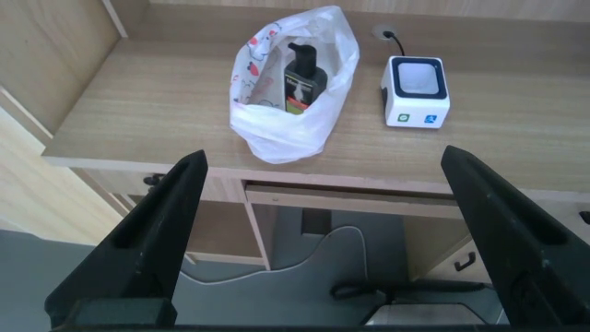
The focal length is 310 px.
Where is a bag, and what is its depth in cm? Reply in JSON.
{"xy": [286, 136], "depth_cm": 44.5}
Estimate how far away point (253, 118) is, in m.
0.43
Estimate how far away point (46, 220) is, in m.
0.91
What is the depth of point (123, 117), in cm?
54.1
